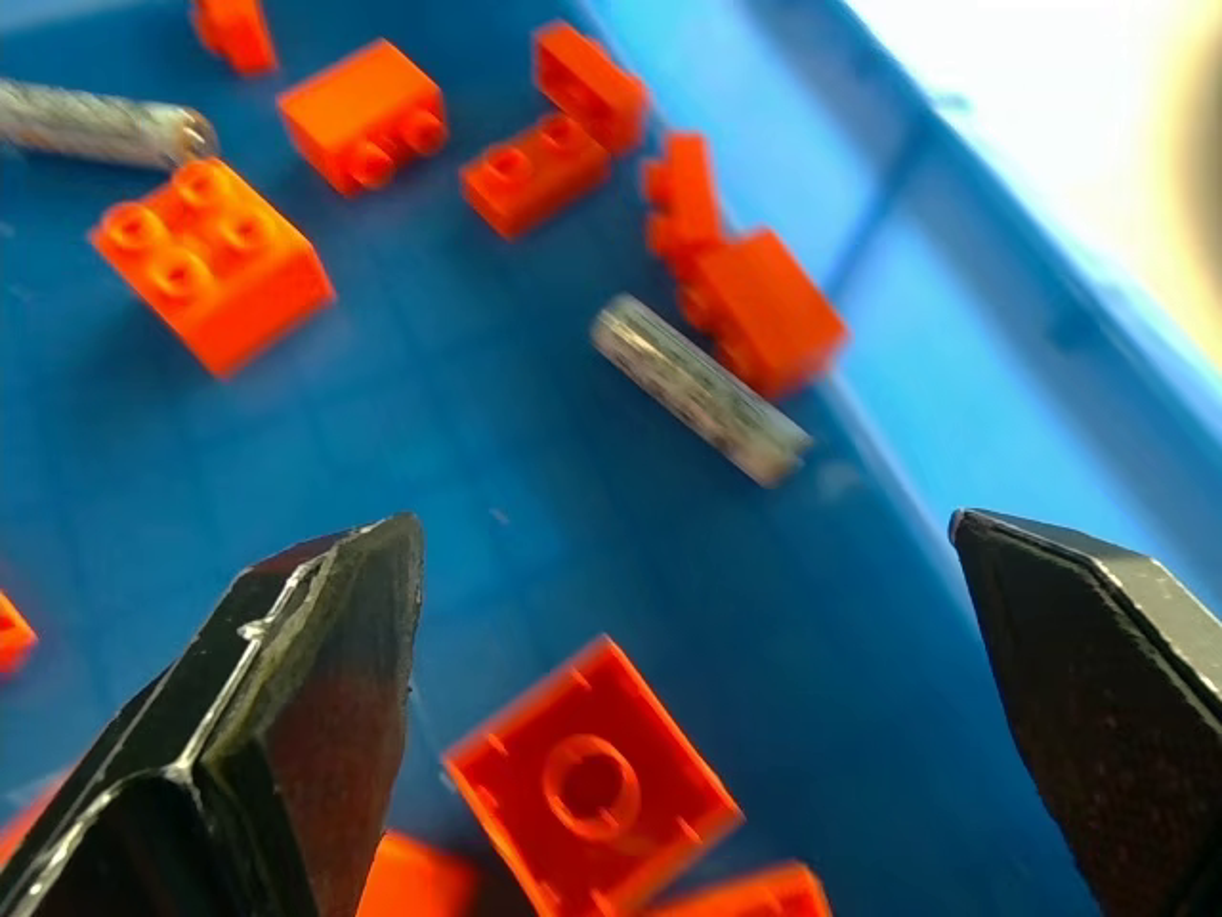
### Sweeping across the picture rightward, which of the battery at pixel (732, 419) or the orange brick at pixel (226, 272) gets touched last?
the battery

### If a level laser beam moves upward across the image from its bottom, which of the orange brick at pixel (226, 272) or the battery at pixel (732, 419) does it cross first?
the battery

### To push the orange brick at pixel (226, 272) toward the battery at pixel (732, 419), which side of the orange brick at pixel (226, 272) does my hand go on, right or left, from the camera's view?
left

